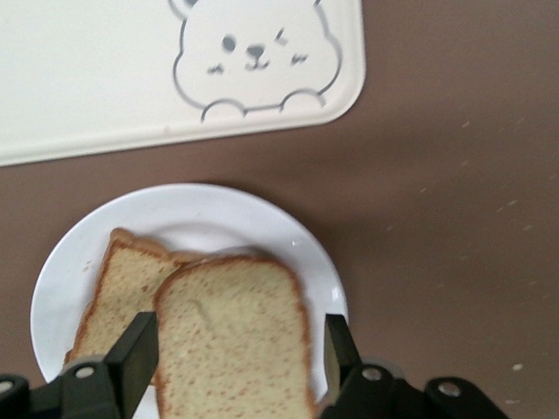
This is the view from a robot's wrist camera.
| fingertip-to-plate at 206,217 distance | 0.131 m |
